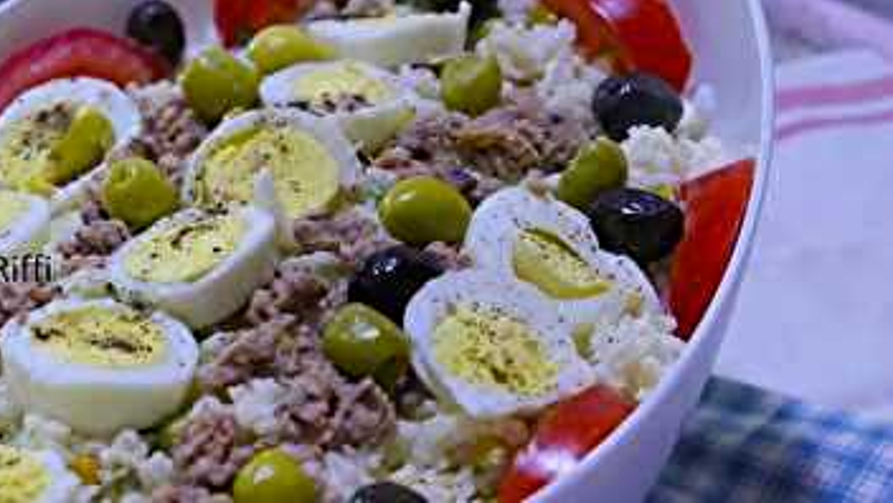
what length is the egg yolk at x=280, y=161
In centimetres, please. Best guess, 3.4cm.
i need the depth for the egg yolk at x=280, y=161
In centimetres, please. About 78.0cm.
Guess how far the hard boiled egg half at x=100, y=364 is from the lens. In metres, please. The camera is 0.699m from the hard boiled egg half at x=100, y=364.
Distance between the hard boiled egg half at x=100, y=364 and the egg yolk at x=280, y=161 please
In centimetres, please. About 10.2cm apart.
